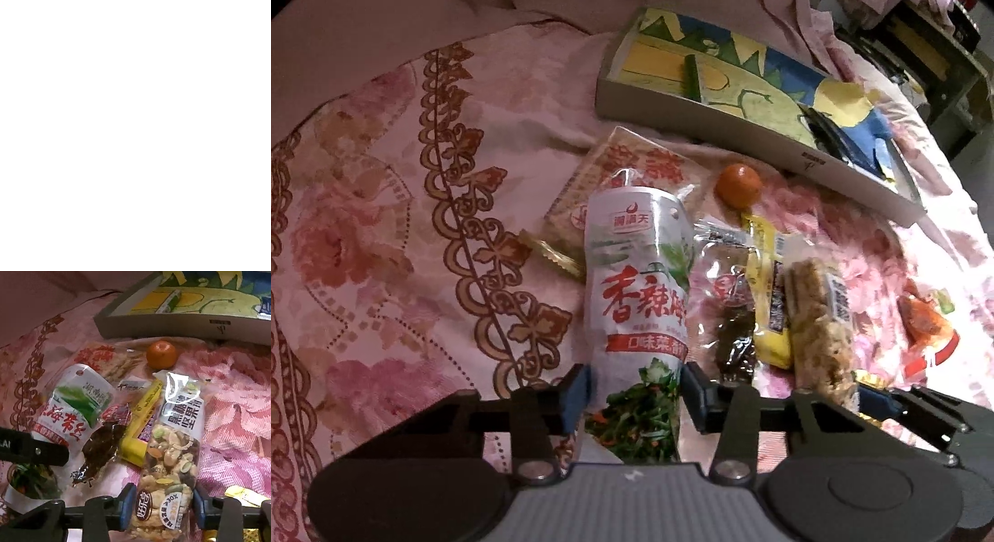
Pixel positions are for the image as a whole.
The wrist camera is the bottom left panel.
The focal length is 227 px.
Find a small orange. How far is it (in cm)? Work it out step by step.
Location: (161, 355)
Edge pixels: (145, 357), (179, 352)
Apparent span = √((179 - 145)² + (357 - 352)²) = 34 px
Real span ≈ 3.7 cm
Depth = focal length · real span / apparent span = 227 · 3.7 / 34 = 24.7 cm
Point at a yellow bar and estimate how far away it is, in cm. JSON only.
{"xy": [141, 424], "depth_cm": 20.1}
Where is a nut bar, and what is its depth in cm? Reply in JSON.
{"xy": [173, 455], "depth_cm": 13.2}
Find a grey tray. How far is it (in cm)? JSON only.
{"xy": [221, 327], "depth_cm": 22.6}
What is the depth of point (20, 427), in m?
0.23
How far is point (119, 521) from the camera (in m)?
0.09
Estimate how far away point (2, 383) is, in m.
0.31
